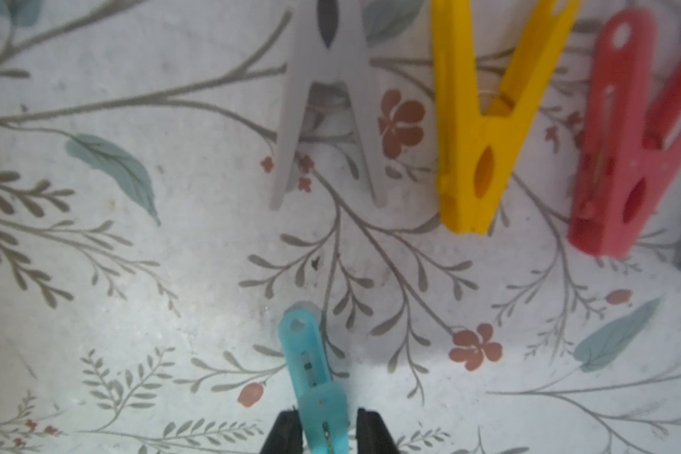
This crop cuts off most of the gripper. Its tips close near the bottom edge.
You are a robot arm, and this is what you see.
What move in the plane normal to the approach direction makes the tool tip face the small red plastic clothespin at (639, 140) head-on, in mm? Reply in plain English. Approximately 75 mm right and 75 mm up.
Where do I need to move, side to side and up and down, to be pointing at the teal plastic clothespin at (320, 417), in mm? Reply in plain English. 3 mm left and 2 mm up.
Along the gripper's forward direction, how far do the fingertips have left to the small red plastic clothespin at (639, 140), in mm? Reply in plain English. Roughly 19 mm ahead of the tips.
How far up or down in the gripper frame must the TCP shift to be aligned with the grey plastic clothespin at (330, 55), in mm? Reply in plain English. Jog 92 mm up.
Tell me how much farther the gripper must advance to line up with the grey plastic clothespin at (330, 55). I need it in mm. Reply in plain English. Still 15 mm.
